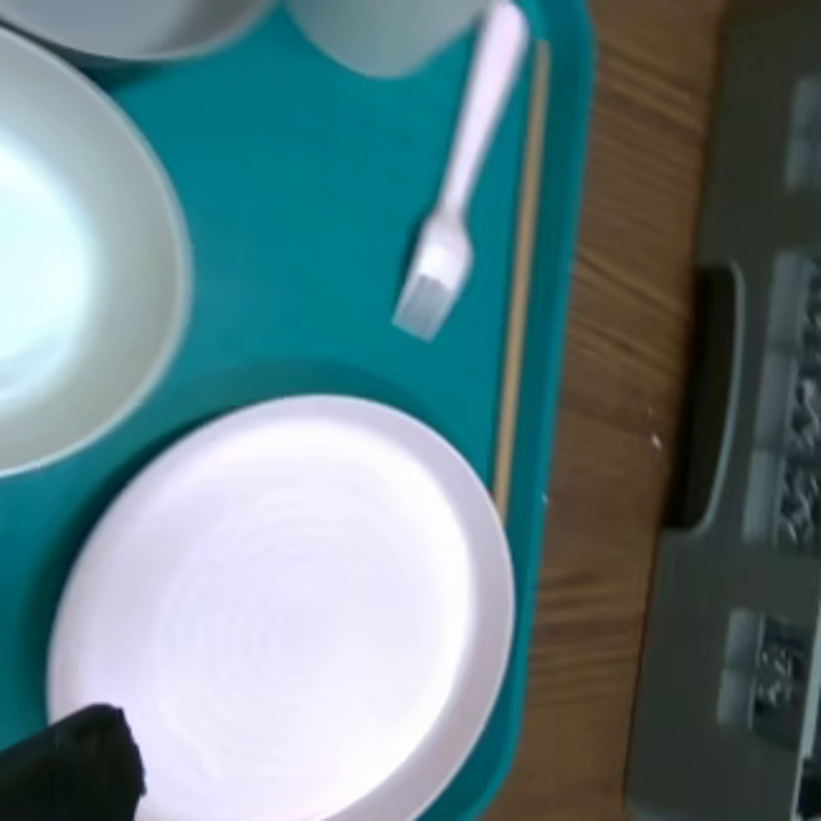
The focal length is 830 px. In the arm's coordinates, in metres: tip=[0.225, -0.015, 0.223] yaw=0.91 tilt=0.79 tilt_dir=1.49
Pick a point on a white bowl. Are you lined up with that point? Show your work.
White bowl: at (287, 622)
Spot straight below the gripper: (73, 524)
Error right in the picture ≈ 0.074 m
Error up in the picture ≈ -0.045 m
Picture right, in the arm's axes = (cos(yaw), sin(yaw)) = (cos(0.91), sin(0.91)) = (0.614, 0.790)
Picture up, in the arm's axes = (-sin(yaw), cos(yaw)) = (-0.790, 0.614)
Move = error right * picture right + error up * picture up = 0.074 * (0.614, 0.790) + (-0.045) * (-0.790, 0.614) = (0.081, 0.031) m
Target = tip + move = (0.225, -0.015) + (0.081, 0.031) = (0.306, 0.016) m
Length of the move = sqrt(0.081^2 + 0.031^2) = 0.087 m
Lined up (within 0.02 m)? 0.087 >= 0.02, so no
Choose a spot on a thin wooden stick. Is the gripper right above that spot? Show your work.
Thin wooden stick: at (540, 51)
Spot straight below the gripper: (73, 524)
Error right in the picture ≈ 0.198 m
Error up in the picture ≈ 0.207 m
Picture right, in the arm's axes = (cos(yaw), sin(yaw)) = (cos(0.91), sin(0.91)) = (0.614, 0.790)
Picture up, in the arm's axes = (-sin(yaw), cos(yaw)) = (-0.790, 0.614)
Move = error right * picture right + error up * picture up = 0.198 * (0.614, 0.790) + 0.207 * (-0.790, 0.614) = (-0.042, 0.284) m
Target = tip + move = (0.225, -0.015) + (-0.042, 0.284) = (0.183, 0.269) m
Length of the move = sqrt((-0.042)^2 + 0.284^2) = 0.287 m
Lined up (within 0.02 m)? 0.287 >= 0.02, so no
